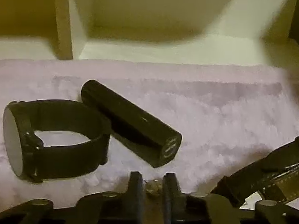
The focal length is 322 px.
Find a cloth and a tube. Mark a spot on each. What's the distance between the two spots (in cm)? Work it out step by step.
Cloth: at (195, 91), depth ≈ 25.1 cm
Tube: at (130, 125), depth ≈ 19.0 cm
Difference across the image ≈ 5.2 cm
Depth difference = 25.1 − 19.0 = 6.1 cm
Distance = √(difference across the image² + depth difference²) = √(5.2² + 6.1²) = 8.0 cm
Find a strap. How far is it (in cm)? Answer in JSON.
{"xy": [284, 163], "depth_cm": 15.0}
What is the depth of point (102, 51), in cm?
30.8
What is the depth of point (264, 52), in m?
0.323
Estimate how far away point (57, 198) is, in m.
0.167
